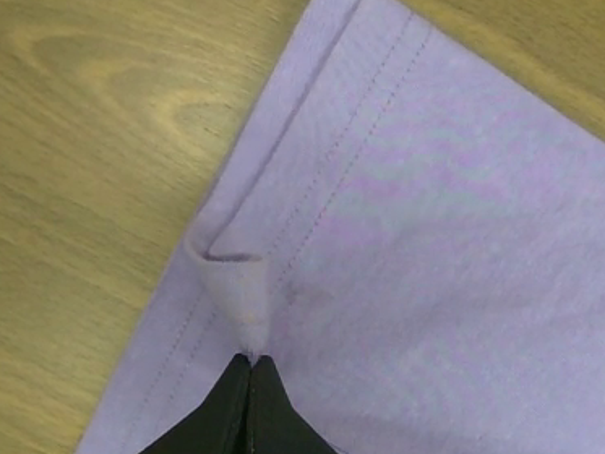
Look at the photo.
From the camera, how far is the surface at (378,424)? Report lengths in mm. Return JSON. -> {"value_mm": 194}
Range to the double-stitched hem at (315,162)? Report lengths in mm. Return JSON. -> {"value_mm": 189}
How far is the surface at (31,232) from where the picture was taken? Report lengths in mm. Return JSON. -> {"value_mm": 189}
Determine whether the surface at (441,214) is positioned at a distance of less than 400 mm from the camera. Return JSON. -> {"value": true}
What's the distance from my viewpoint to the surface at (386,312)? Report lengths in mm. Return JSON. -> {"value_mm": 192}
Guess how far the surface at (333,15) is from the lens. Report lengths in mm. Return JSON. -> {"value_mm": 187}
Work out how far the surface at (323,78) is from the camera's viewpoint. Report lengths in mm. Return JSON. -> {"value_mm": 186}
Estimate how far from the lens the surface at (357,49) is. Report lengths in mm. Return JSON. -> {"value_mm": 187}
